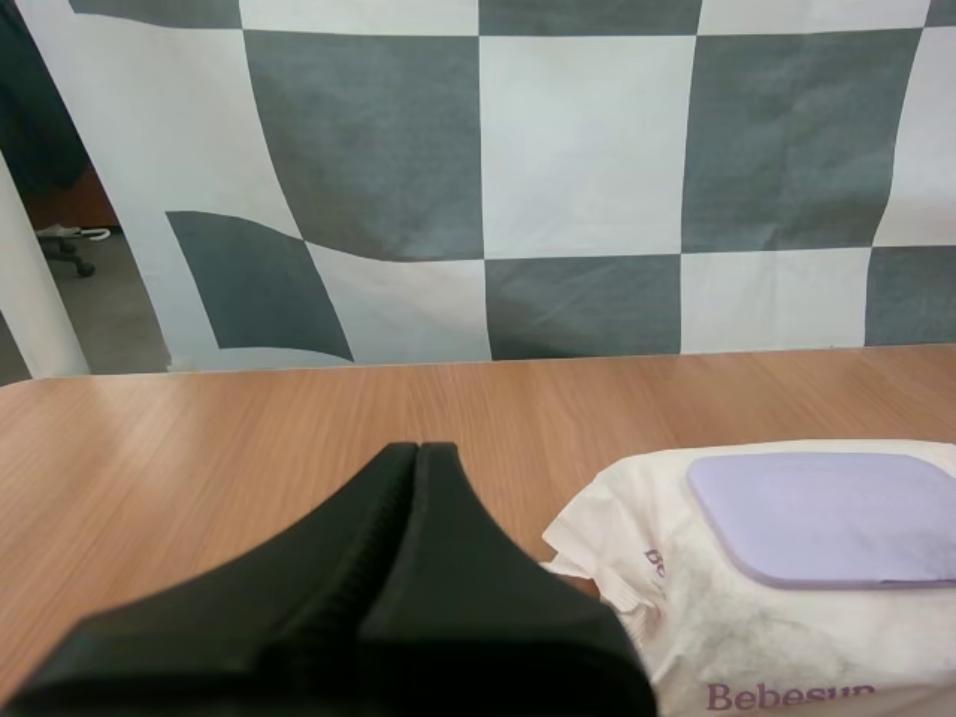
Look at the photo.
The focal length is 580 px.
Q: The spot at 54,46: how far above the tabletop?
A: 22.2 cm
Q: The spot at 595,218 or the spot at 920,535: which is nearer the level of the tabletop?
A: the spot at 920,535
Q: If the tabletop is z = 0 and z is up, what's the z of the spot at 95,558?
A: 0.0 cm
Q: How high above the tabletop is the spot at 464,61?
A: 20.8 cm
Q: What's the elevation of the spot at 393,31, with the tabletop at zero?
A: 22.7 cm
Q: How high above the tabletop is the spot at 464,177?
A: 13.2 cm
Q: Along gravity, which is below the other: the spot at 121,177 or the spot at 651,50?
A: the spot at 121,177
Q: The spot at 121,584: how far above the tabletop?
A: 0.0 cm
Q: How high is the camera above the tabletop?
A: 23.2 cm
